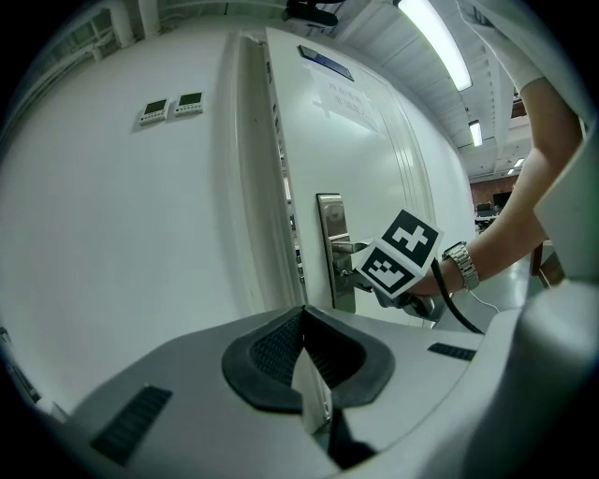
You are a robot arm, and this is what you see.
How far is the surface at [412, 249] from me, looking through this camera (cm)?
12.4 centimeters
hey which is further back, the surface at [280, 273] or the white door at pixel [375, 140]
the white door at pixel [375, 140]
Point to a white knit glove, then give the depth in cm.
can't see any white knit glove
